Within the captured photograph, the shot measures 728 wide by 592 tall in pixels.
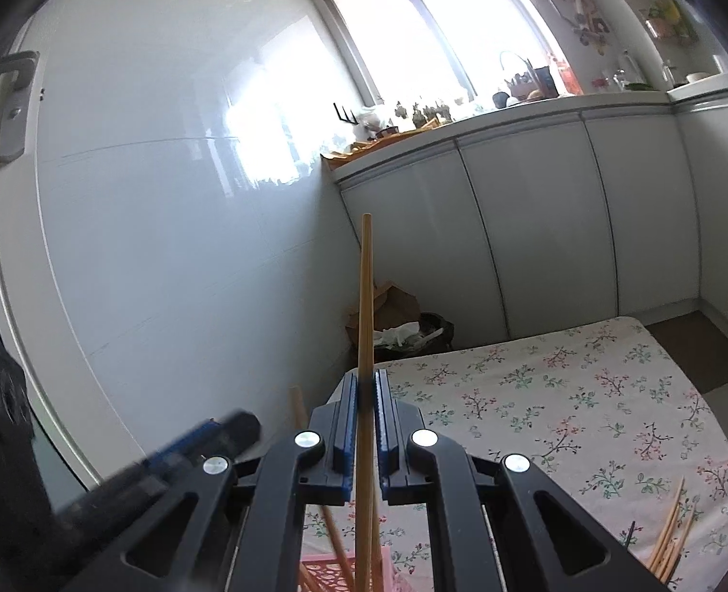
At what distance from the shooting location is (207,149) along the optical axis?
0.487m

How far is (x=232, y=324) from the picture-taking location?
0.489 meters

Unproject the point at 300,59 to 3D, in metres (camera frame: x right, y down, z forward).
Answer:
(-0.251, -0.933, 0.876)

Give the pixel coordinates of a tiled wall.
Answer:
(179, 230)

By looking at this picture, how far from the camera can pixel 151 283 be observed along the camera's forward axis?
364 millimetres

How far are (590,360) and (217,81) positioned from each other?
3.054 feet

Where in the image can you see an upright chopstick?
[365, 297]

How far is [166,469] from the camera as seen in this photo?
0.070m

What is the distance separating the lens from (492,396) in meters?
0.372

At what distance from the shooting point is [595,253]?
668mm

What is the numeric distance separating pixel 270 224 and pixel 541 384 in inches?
23.62

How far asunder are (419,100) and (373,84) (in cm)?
32.3

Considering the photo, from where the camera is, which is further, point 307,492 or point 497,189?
point 497,189

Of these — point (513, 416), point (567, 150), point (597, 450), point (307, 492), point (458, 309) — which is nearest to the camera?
point (307, 492)

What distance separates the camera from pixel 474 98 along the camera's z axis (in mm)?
1139

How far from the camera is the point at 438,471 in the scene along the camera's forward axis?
2.38 inches

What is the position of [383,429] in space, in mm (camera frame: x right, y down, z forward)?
(6, 40, 83)

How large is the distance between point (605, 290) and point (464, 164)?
1.876 feet

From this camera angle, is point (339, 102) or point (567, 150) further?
point (339, 102)
